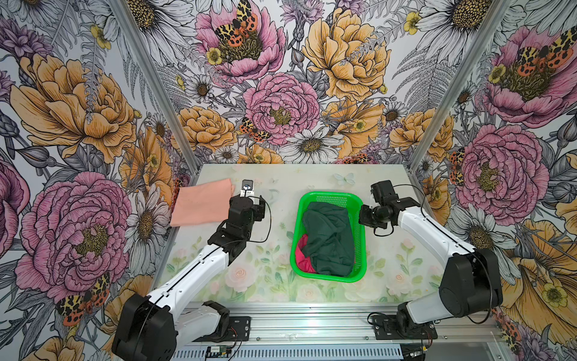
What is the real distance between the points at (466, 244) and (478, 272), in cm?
6.5
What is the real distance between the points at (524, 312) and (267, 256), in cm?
83.2
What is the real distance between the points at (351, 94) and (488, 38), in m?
0.48
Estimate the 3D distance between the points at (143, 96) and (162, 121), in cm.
14.0
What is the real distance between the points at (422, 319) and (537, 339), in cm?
35.0
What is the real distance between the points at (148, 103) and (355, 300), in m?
1.08
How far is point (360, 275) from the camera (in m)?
0.77
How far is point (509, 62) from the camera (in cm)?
71.4
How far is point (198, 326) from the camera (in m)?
0.56
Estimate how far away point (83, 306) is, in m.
0.61
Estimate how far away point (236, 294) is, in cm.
82.7
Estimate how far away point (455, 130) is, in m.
0.96
